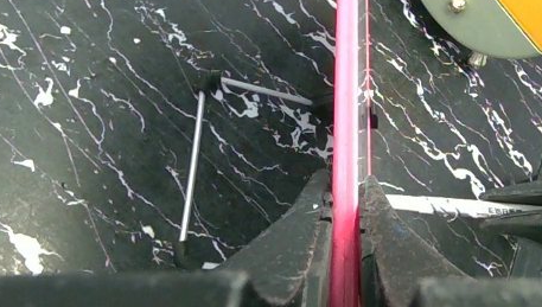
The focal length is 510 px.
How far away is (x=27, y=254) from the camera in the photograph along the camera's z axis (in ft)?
1.047

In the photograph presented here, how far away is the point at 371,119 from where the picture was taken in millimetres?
499

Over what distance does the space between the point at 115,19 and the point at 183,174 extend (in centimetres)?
13.0

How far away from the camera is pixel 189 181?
0.383 metres

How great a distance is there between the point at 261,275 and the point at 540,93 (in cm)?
75.8

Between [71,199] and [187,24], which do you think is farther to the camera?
[187,24]

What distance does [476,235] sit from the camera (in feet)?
1.703

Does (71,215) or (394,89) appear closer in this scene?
(71,215)

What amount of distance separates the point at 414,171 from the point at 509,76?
11.32 inches

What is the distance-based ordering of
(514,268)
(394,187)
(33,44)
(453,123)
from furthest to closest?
(453,123) → (514,268) → (394,187) → (33,44)

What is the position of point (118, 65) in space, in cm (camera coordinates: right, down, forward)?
(-10.9, -6.4, 39.0)

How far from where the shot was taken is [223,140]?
16.15 inches

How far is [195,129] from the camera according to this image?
1.316ft

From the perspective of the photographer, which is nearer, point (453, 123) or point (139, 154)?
point (139, 154)

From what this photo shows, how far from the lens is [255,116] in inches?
17.04

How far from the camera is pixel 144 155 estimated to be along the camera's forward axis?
375mm

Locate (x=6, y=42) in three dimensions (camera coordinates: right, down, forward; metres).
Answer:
(-0.169, -0.073, 0.357)

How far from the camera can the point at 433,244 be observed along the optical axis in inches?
18.93

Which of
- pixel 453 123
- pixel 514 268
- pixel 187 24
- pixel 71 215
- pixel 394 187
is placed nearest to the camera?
pixel 71 215

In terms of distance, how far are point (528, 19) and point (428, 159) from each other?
20.2 centimetres

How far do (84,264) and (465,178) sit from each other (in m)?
0.390

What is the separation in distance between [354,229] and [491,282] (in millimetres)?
82

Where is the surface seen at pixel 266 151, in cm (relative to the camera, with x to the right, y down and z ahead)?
(-0.2, -0.2, 42.6)
